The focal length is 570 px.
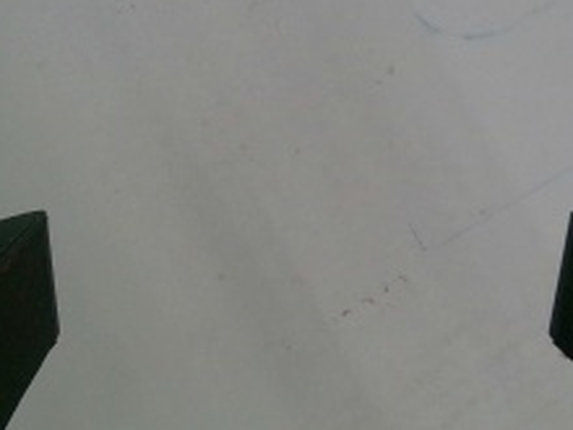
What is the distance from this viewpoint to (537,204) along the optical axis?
0.269 meters

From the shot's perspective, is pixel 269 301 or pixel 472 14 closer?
pixel 269 301

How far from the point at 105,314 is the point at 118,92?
0.097 metres

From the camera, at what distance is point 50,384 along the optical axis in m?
0.234

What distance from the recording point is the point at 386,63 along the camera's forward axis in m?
0.263

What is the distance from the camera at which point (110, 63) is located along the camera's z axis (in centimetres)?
24.6

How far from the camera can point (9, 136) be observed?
238 millimetres

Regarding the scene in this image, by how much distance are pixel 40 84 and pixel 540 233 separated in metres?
0.235

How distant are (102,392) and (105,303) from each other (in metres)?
0.037

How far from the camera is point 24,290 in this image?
0.083 m

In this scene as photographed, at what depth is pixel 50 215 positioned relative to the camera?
23.9 cm

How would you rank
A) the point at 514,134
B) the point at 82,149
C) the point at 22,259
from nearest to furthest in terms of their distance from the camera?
the point at 22,259
the point at 82,149
the point at 514,134

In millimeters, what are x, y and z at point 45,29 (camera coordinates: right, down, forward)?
(-107, -82, 243)

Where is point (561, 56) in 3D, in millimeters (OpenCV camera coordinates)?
(130, -76, 275)

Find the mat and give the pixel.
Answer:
[246, 87]

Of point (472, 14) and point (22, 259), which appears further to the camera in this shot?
point (472, 14)

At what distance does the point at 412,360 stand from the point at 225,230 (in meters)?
0.101

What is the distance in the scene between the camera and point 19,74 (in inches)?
9.45
